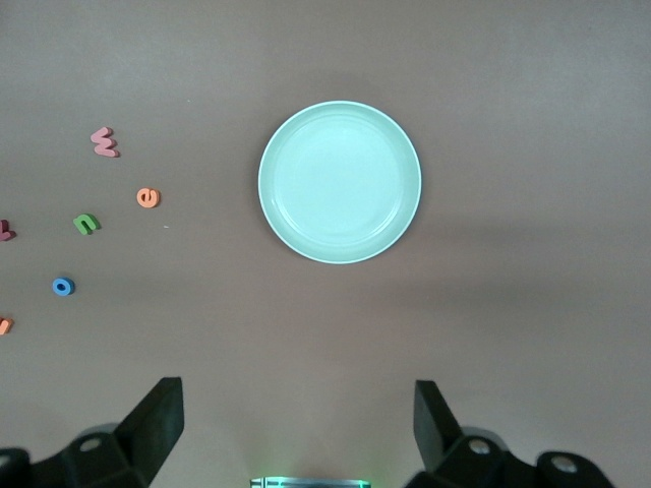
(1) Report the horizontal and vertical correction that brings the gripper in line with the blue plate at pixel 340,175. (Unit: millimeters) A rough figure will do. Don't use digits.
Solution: twenty-nine millimetres right, one hundred nine millimetres up
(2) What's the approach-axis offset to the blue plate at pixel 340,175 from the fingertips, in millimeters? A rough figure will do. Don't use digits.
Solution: three hundred forty-five millimetres
